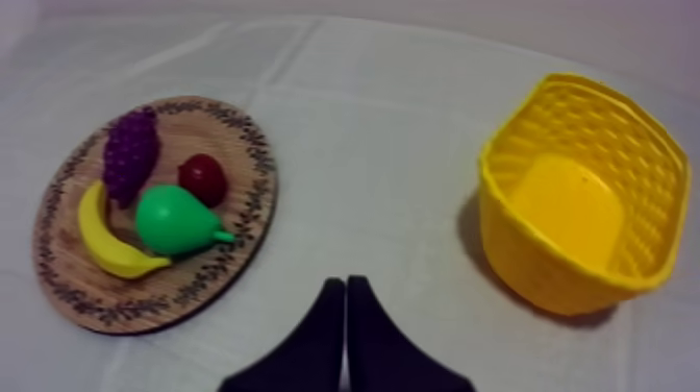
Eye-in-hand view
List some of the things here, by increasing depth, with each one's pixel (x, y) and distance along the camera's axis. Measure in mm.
round wooden plate: [94, 299], 322 mm
yellow toy banana: [114, 255], 326 mm
green toy pear: [170, 220], 326 mm
red toy apple: [201, 174], 367 mm
purple toy grapes: [131, 151], 385 mm
yellow basket: [583, 194], 404 mm

